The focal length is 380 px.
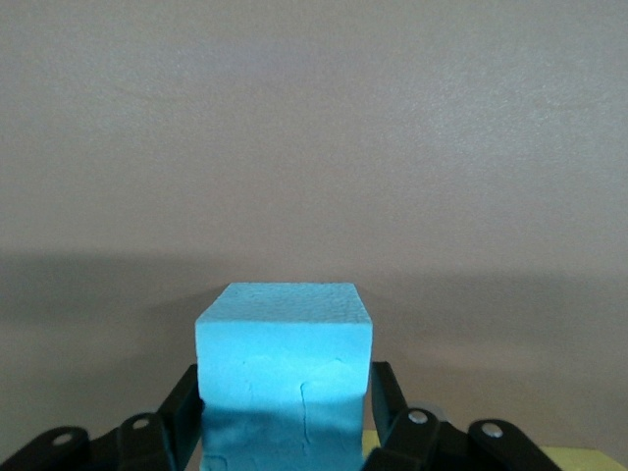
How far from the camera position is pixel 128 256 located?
7.21 inches

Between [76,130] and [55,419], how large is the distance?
0.145m

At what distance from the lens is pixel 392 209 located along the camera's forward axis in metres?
0.181

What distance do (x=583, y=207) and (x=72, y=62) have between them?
251mm

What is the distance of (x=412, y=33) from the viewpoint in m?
0.173

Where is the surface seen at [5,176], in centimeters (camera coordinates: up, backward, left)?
(2.9, -17.8, 14.7)

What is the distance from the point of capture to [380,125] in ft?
0.580

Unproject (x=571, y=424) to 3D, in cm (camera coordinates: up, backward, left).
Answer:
(-9.7, -19.4, -13.2)

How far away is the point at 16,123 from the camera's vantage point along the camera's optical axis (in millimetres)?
176

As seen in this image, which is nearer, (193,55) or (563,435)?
(193,55)

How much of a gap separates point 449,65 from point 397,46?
26 mm

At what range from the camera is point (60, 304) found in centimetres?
18.5

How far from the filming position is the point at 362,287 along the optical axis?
18.5cm

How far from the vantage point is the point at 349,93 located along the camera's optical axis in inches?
6.91

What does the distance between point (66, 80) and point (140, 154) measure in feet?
0.155

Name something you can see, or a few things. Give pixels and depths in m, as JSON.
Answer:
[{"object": "blue block", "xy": [285, 347], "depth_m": 0.124}]

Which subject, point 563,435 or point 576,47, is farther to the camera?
point 563,435
